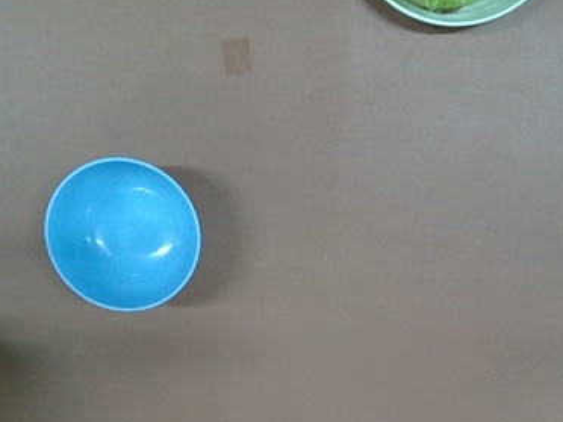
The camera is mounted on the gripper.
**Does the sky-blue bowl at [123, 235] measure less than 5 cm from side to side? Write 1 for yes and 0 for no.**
0

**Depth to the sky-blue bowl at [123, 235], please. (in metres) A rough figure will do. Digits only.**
0.55

